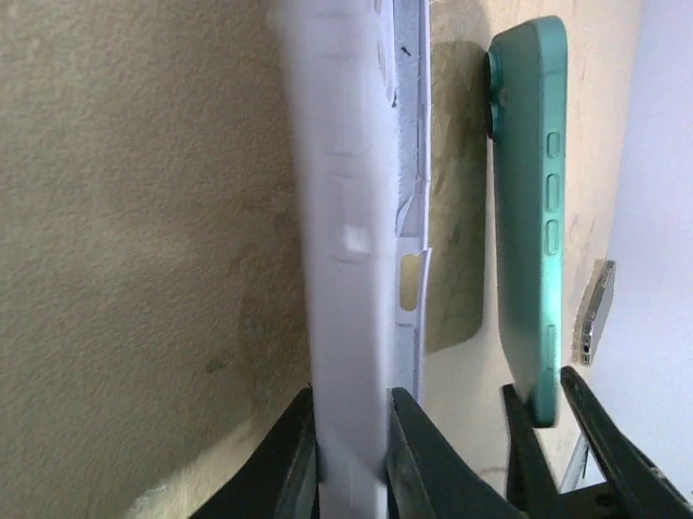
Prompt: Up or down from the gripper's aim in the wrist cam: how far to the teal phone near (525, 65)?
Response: up 7.0 cm

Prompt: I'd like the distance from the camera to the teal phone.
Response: around 13.4 cm

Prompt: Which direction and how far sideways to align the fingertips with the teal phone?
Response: right 5.5 cm

